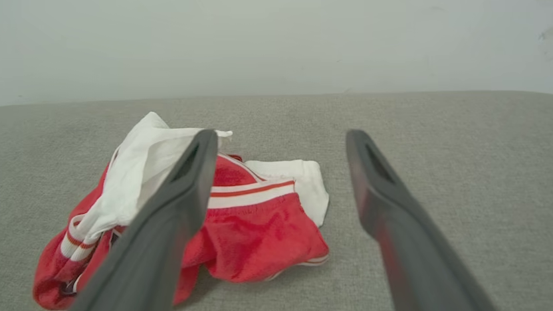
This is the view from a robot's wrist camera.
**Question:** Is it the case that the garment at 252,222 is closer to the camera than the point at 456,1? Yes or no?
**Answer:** yes

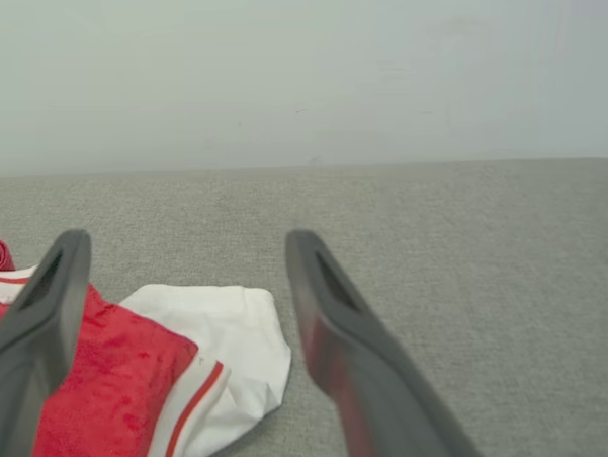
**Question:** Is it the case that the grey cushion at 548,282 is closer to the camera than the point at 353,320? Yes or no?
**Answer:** no

